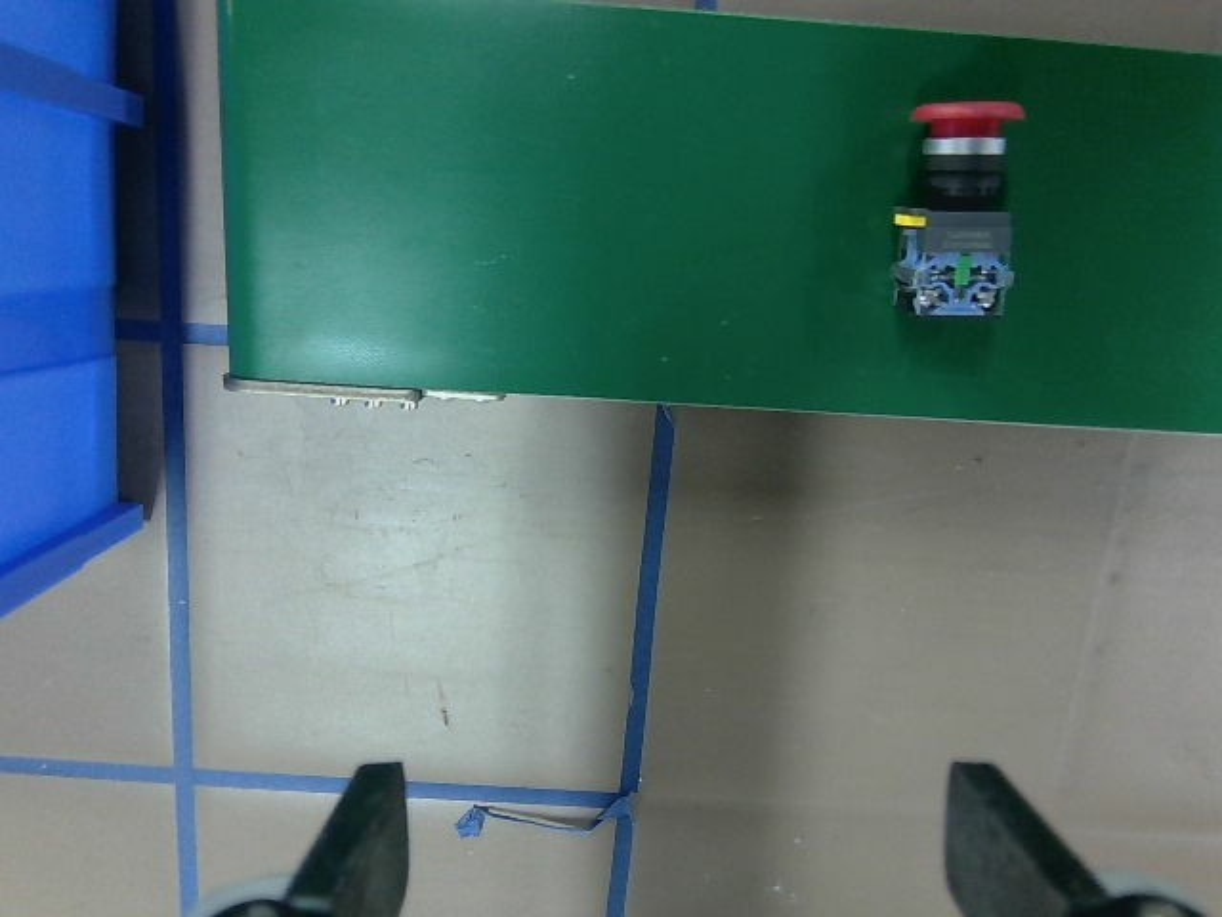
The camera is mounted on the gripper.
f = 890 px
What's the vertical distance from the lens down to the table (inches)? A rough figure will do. 17 inches
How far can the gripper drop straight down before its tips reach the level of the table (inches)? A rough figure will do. 11 inches
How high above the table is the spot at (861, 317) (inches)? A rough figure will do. 3 inches
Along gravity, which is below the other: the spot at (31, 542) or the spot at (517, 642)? The spot at (517, 642)
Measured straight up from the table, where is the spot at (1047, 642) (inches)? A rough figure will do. 0 inches
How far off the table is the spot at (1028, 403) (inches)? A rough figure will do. 3 inches
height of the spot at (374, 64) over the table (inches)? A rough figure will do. 3 inches
